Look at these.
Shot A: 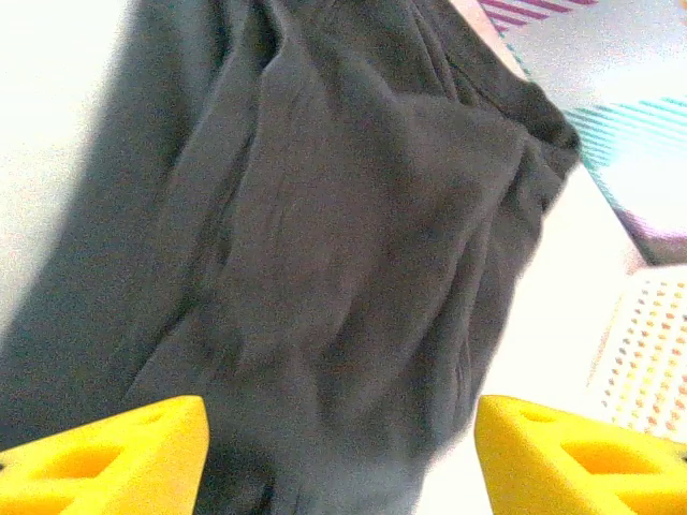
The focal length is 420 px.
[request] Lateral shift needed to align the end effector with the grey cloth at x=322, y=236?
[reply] 0.7 cm left
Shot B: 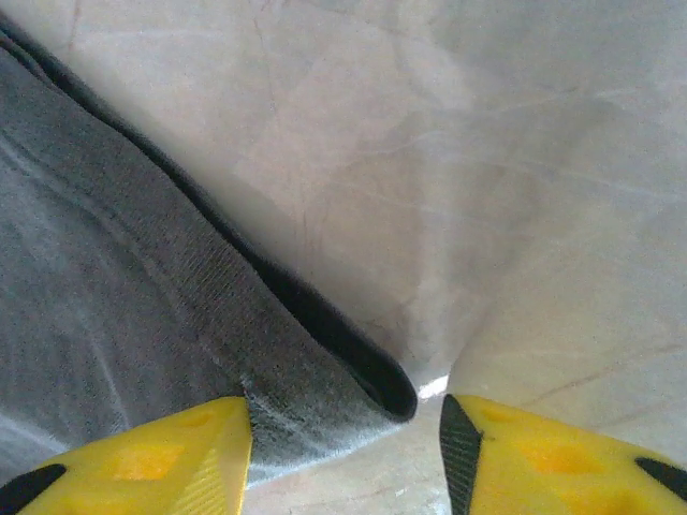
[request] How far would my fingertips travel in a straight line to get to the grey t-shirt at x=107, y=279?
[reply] ~6.5 cm
